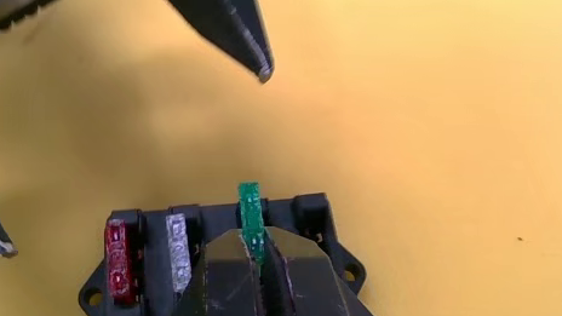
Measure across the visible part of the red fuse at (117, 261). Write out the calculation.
Actual size ~ 2.4 cm
Endpoints: (113, 219), (123, 304)
Size in the image = sqrt((123 - 113)**2 + (304 - 219)**2) = 86 px
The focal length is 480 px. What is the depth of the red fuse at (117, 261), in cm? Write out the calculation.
Distance from the camera = focal length * actual size / size in the image = 480 * 2.4 / 86 = 13.4 cm
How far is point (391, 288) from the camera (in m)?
0.142
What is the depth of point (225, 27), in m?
0.121
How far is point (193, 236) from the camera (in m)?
0.135
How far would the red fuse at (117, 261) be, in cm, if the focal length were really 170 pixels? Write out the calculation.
Distance from the camera = focal length * actual size / size in the image = 170 * 2.4 / 86 = 4.7 cm
